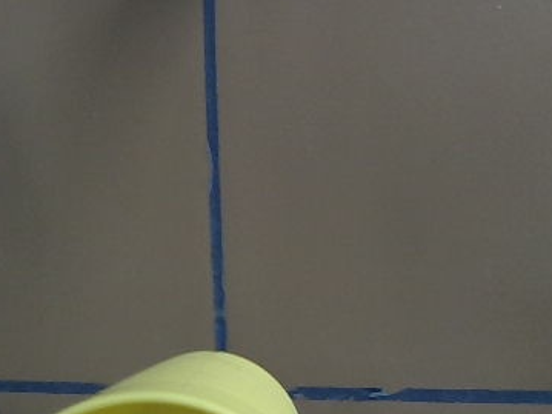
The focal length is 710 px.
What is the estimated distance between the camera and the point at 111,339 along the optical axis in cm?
58.3

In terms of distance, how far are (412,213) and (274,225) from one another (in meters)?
0.106

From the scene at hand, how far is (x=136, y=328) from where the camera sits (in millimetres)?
579

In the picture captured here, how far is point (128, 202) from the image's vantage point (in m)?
0.579

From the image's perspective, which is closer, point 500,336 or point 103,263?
point 500,336

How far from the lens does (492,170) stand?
20.66 inches

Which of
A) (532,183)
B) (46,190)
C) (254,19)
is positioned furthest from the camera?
(46,190)

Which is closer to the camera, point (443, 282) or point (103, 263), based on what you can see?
point (443, 282)

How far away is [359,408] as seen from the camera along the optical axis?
0.545 metres

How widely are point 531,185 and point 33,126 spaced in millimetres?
401

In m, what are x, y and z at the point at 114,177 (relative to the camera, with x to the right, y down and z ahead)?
(-0.133, -0.024, 0.581)

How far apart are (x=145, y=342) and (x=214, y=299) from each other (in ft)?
0.224

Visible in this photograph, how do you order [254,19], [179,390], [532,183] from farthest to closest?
[254,19]
[532,183]
[179,390]

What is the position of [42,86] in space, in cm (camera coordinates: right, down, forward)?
(-19.8, -10.2, 59.3)

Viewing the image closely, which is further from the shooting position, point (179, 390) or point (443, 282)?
point (443, 282)

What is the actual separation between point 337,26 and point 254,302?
22.4 cm

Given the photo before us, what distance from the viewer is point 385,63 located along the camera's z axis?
538 millimetres

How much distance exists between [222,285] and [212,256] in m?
0.024

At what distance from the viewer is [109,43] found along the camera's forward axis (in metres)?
0.581

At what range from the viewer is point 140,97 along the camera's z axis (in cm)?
57.6

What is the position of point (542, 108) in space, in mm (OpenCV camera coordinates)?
(193, -72, 518)

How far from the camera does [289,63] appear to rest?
55.2cm

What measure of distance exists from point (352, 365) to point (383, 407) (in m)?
0.037
